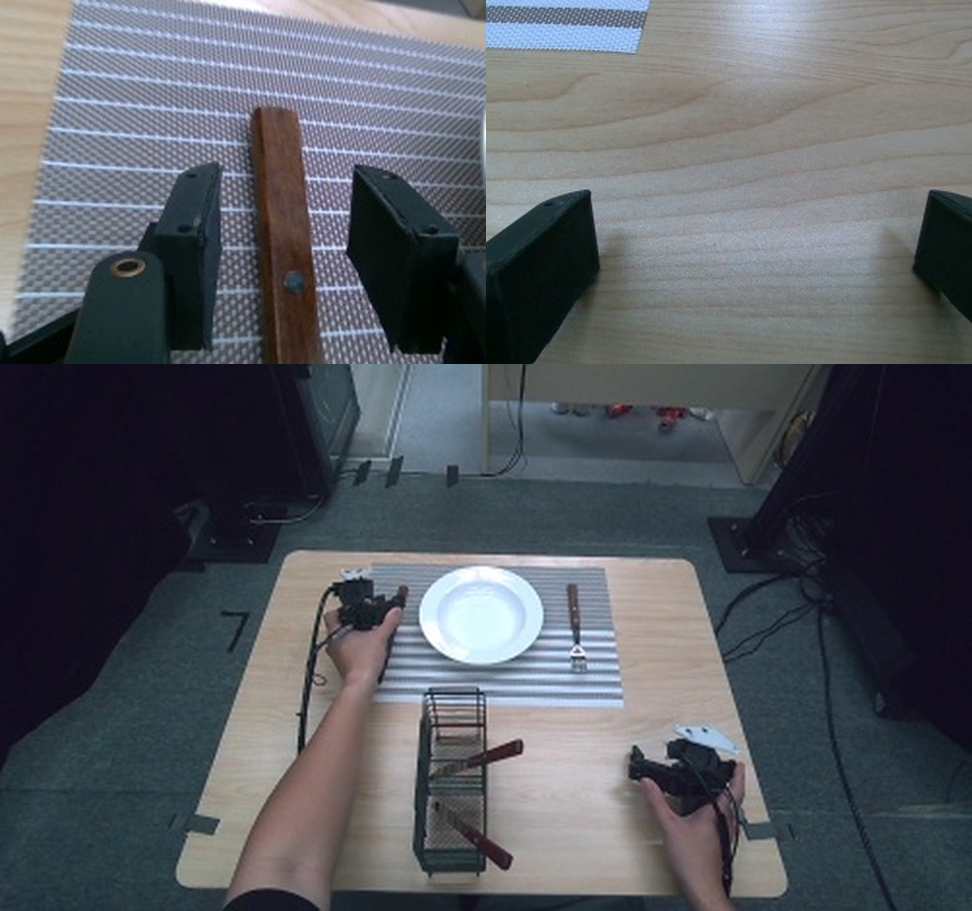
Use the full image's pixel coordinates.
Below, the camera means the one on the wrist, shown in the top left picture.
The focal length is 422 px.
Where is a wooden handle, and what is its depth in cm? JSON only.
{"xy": [285, 235], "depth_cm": 10.0}
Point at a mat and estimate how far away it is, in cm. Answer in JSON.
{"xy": [130, 109], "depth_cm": 14.1}
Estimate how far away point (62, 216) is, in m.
0.115
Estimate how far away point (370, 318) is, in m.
0.122
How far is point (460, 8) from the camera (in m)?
1.699
